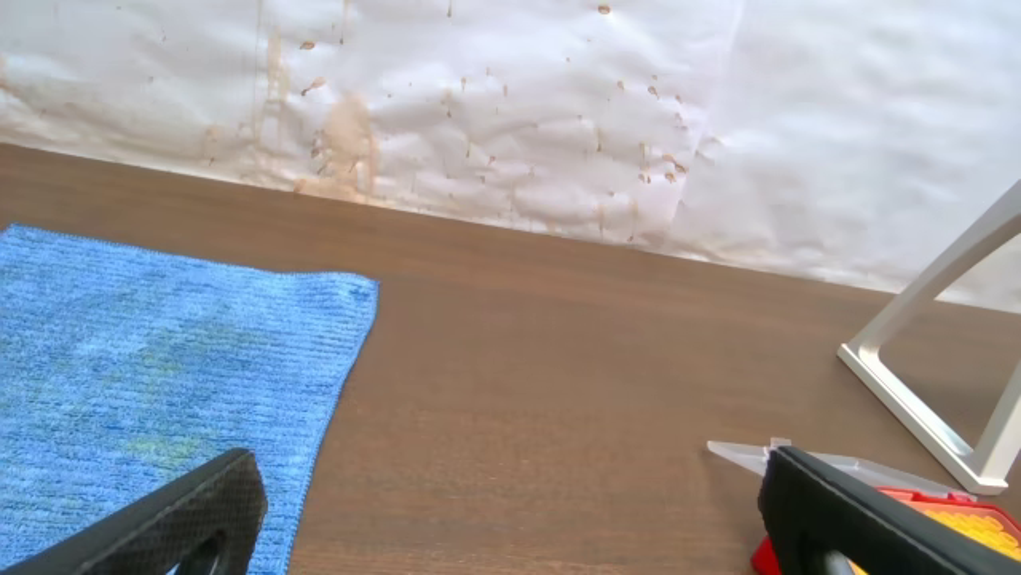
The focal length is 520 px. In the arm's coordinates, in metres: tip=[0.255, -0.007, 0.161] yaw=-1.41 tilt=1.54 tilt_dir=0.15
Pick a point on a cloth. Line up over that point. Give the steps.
Cloth: at (179, 356)
Spot straight below the gripper: below the picture
Gap right in the picture ≈ -0.189 m
Gap up in the picture ≈ 0.190 m
Picture right, in the arm's axes = (cos(yaw), sin(yaw)) = (cos(-1.41), sin(-1.41)) = (0.160, -0.987)
Picture up, in the arm's axes = (-sin(yaw), cos(yaw)) = (0.987, 0.160)
Move = gap right × picture right + gap up × picture up = -0.189 × (0.160, -0.987) + 0.190 × (0.987, 0.160) = (0.157, 0.217) m
Goal = tip + move = (0.255, -0.007) + (0.157, 0.217) = (0.412, 0.210) m
Length of the move = √(0.157² + 0.217²) = 0.268 m
Lined up before the move (within 0.02 m)? 0.268 ≥ 0.02, so no
